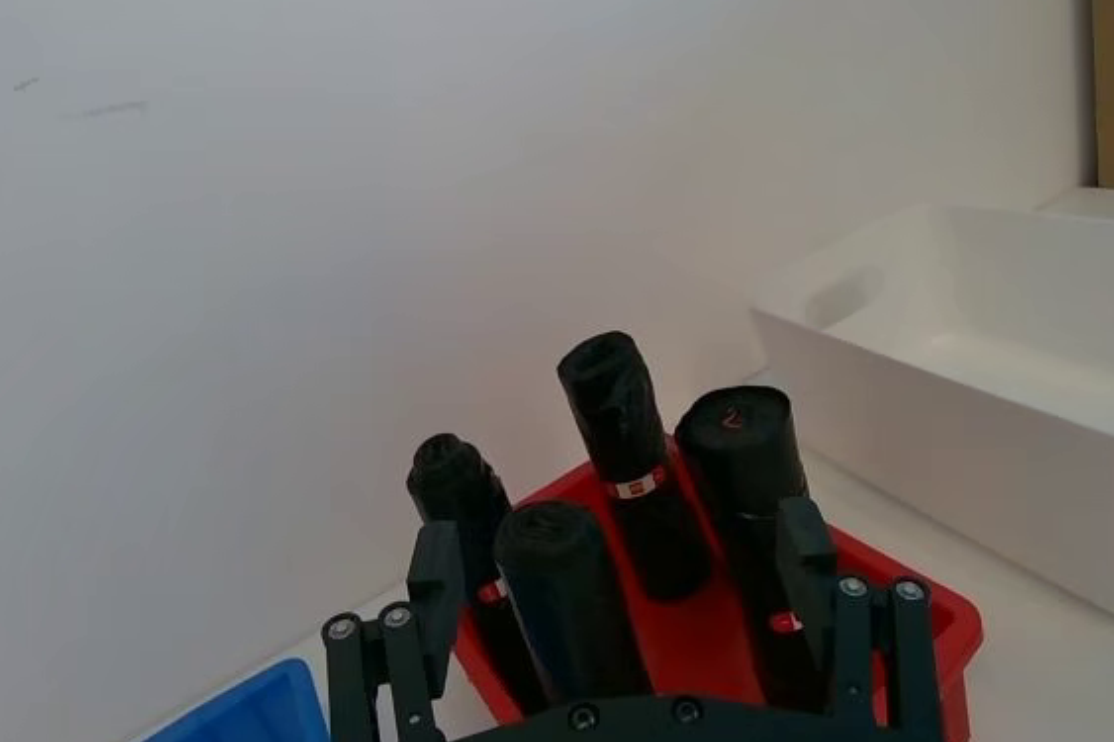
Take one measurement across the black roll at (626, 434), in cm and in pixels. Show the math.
Physical span ~ 16.1 cm
Edges: (589, 338), (688, 595)
Span in pixels = sqrt((688 - 589)**2 + (595 - 338)**2) = 275 px
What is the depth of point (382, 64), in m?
0.475
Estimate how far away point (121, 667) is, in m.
0.463
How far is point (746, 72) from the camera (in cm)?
60.7
